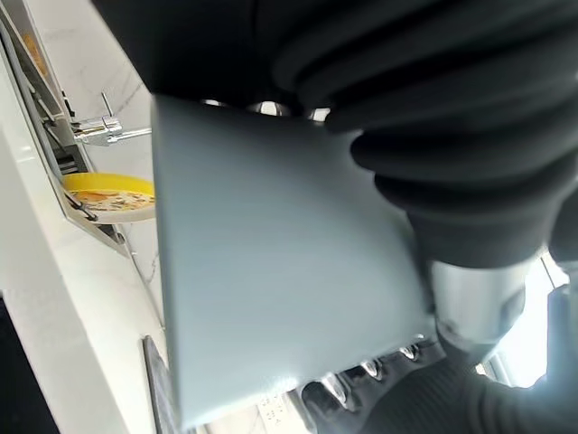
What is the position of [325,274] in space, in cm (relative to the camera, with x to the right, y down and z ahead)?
(0.8, 1.1, 7.8)

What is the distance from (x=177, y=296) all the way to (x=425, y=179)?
62 mm

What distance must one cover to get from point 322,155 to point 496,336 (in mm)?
74

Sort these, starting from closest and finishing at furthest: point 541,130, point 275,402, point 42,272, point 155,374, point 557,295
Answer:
point 541,130, point 557,295, point 42,272, point 155,374, point 275,402

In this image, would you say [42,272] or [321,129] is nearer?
[321,129]

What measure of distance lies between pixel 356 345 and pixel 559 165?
2.51 inches

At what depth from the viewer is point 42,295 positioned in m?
0.224

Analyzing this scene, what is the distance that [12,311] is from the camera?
0.213 meters

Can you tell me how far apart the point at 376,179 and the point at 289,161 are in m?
0.025

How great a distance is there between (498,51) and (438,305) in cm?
6.8

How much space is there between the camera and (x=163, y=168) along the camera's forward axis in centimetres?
7.0

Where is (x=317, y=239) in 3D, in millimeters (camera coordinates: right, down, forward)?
(6, 2, 78)

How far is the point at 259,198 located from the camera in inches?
2.97

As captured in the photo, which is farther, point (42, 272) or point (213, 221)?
point (42, 272)

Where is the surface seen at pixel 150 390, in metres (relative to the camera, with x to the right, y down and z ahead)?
(-0.185, 0.199, 0.358)

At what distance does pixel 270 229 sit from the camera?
7.5 centimetres

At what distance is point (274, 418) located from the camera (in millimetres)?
803

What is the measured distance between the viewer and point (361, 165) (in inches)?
2.81

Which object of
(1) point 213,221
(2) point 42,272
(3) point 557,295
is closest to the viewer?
(1) point 213,221

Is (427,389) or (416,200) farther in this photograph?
(427,389)

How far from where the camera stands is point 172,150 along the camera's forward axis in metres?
0.071

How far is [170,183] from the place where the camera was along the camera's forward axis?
2.75 inches
